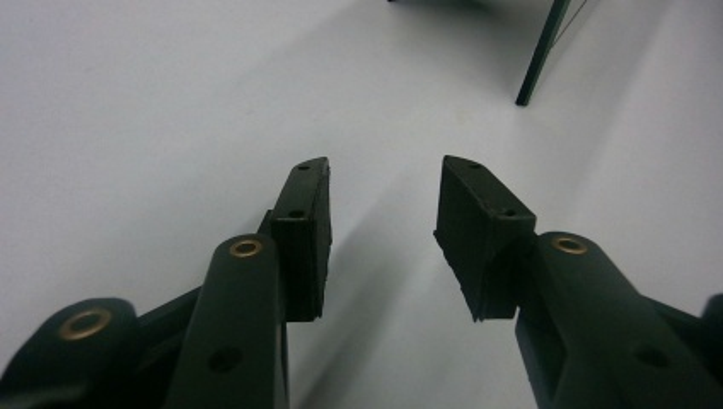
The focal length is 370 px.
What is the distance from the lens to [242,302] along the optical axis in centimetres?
6.0

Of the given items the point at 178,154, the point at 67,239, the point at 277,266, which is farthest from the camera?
the point at 178,154

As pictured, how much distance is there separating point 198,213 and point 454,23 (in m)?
0.162

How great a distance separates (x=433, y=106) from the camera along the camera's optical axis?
0.533ft

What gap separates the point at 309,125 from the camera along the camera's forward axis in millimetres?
145

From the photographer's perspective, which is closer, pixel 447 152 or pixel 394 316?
pixel 394 316

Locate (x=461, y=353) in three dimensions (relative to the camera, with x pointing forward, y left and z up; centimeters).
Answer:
(11.3, -3.0, -4.5)

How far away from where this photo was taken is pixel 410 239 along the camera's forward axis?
0.129m

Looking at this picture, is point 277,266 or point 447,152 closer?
point 277,266

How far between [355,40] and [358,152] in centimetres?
6.6

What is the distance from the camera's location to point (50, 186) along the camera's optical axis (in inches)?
4.51

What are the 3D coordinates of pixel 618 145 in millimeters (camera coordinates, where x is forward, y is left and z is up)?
(172, -120, 28)

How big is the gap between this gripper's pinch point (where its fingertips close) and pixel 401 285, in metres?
0.026

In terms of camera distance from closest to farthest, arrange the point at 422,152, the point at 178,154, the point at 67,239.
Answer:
the point at 67,239 < the point at 178,154 < the point at 422,152

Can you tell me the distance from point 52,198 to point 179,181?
0.036m

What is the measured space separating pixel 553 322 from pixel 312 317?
0.049 metres

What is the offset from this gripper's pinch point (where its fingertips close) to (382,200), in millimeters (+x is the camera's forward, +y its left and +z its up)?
(23, 2, 4)

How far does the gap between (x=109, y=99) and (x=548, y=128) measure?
7.13 inches

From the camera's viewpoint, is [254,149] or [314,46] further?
[314,46]

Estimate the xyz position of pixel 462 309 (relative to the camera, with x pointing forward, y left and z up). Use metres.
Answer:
(0.120, -0.033, -0.034)

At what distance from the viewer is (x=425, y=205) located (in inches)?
5.38

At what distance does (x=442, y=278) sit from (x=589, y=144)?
0.343 feet

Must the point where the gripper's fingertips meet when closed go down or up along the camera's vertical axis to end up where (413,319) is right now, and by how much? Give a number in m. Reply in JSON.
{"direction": "down", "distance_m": 0.034}

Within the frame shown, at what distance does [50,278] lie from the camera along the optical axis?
4.00 inches

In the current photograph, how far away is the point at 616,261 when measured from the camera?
0.140 metres

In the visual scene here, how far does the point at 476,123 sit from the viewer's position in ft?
0.532

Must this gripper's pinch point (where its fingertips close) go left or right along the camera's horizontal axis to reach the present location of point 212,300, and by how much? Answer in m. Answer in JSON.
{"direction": "left", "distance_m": 0.034}
